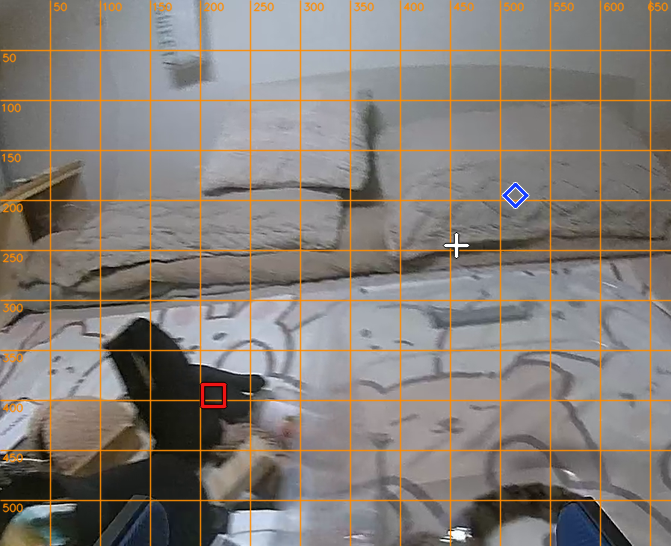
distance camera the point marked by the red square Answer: 52.1 cm
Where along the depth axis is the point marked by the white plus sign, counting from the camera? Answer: 88.8 cm
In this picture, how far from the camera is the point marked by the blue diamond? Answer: 88.3 cm
